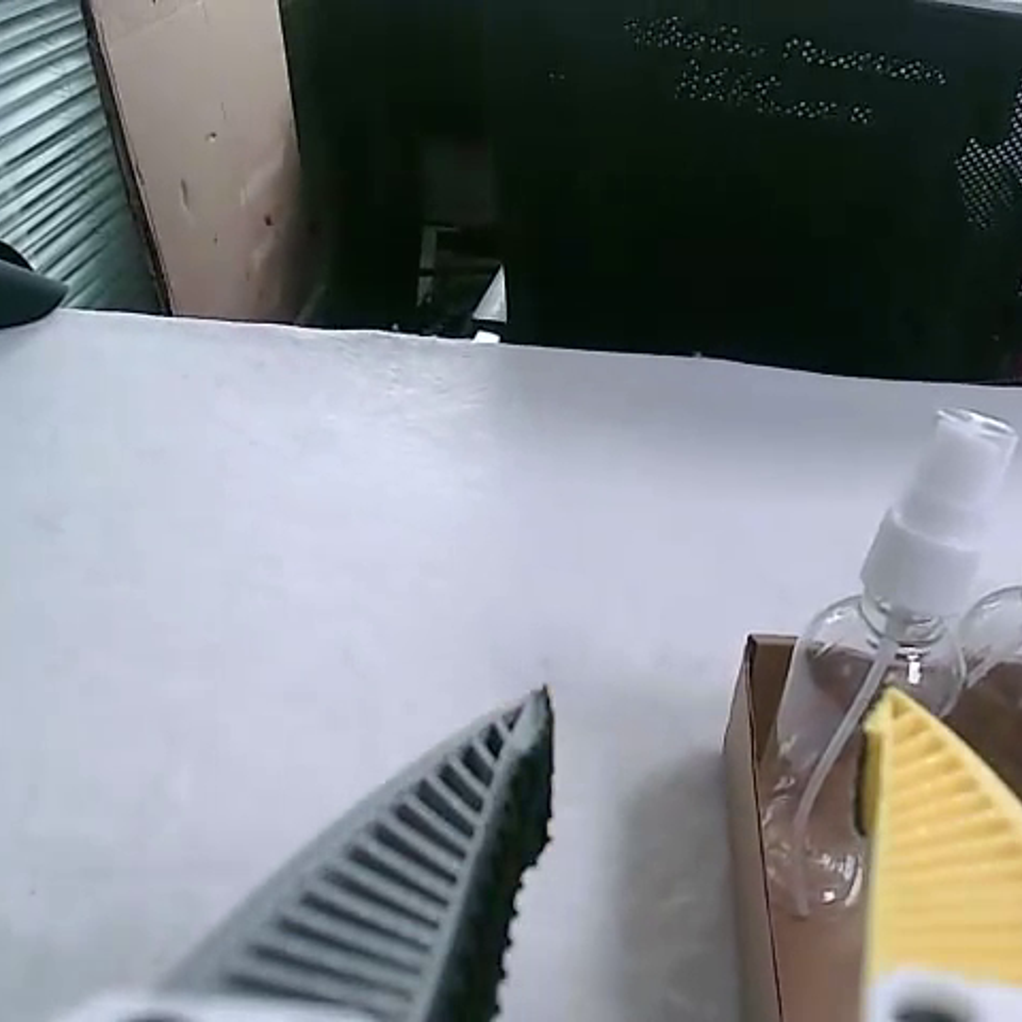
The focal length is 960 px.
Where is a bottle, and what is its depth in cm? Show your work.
Pixel: (886, 637)
Edge pixels: (811, 623), (955, 696)
Span in the image = sqrt((955 - 811)^2 + (696 - 623)^2) = 161 px
True span ≈ 3.8 cm
Depth = focal length * true span / span in the image = 960 * 3.8 / 161 = 22.7 cm
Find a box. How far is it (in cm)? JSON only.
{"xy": [801, 963], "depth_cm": 27.2}
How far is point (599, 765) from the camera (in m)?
0.320
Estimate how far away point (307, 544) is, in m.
0.395
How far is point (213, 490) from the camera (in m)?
0.417
